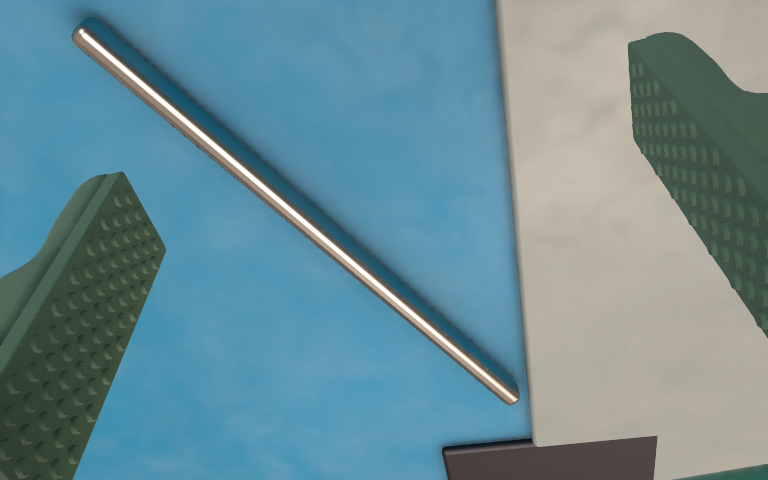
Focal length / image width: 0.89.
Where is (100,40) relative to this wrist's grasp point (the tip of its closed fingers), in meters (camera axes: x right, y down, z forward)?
(-0.103, -0.056, 0.110)

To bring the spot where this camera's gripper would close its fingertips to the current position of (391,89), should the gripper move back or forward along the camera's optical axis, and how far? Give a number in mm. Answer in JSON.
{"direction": "forward", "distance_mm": 134}

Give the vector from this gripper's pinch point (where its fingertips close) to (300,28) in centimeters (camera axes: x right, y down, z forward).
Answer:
(-3.0, -6.3, 11.9)

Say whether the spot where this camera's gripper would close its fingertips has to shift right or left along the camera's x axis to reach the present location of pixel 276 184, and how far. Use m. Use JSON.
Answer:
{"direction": "left", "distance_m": 0.045}

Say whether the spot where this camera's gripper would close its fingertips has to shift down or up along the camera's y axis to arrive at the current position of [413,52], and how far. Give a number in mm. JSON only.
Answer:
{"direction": "up", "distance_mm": 55}

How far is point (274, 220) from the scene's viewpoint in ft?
1.05

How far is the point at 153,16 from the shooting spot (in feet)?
0.86

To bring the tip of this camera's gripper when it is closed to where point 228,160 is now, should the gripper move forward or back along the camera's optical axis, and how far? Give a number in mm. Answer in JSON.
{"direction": "forward", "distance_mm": 139}

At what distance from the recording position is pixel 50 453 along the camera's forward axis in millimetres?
104

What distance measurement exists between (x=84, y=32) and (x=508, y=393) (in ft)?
0.87

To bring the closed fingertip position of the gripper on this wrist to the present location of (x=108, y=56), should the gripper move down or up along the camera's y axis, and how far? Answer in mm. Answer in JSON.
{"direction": "up", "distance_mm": 51}

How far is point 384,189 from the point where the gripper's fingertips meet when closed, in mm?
163

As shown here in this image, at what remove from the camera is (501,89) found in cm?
27.8

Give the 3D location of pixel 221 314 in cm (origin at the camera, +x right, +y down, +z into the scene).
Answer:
(-8.4, 3.9, 35.7)

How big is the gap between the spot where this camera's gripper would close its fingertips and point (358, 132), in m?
0.15

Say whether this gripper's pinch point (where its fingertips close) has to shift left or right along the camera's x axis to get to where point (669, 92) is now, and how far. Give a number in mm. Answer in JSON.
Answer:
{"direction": "right", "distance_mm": 49}

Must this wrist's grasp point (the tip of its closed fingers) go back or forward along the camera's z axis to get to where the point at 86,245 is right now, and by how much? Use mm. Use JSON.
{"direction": "back", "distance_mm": 19}

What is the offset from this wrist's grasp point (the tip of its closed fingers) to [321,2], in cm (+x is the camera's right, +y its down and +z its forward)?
(-2.2, -7.1, 11.3)
